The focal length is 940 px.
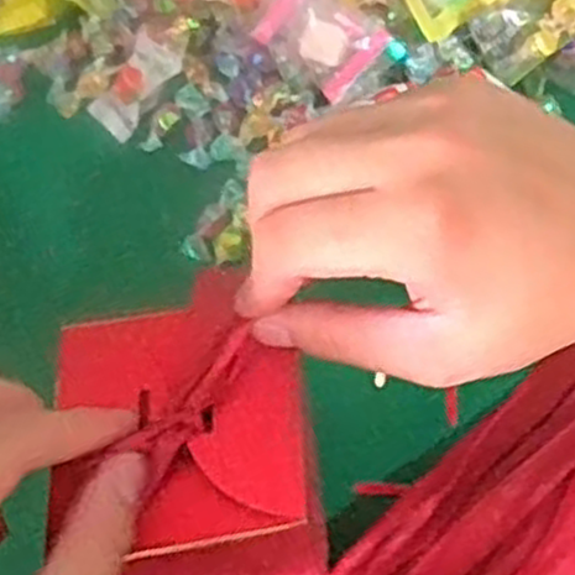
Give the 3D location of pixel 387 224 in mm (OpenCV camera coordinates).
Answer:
(27, -17, 254)

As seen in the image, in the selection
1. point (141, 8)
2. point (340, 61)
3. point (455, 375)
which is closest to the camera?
point (455, 375)

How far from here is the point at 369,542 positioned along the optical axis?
1.126ft

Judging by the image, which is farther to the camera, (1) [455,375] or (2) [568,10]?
(2) [568,10]

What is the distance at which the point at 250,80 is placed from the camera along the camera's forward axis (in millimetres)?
480

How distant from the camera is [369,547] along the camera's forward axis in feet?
1.12

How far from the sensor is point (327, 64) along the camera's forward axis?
443 millimetres

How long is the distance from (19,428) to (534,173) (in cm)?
16.5

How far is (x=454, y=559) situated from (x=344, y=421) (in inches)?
2.87

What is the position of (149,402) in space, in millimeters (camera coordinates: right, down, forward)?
(-43, 36, 310)

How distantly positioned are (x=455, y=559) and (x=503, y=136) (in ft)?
0.49

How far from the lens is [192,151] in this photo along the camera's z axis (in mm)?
463

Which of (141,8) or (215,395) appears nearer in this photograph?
(215,395)

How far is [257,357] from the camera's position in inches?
12.24

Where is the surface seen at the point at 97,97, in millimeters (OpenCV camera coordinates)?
(-96, -98, 491)

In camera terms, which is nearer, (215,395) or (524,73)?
(215,395)

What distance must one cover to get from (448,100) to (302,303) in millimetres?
78

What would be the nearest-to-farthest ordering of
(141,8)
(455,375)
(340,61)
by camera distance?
(455,375) < (340,61) < (141,8)

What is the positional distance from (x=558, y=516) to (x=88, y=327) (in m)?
0.17

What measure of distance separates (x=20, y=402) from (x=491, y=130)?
159 mm

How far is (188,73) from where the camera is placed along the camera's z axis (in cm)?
48.8

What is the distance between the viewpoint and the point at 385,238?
0.837 feet

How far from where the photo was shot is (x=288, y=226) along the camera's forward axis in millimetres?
267
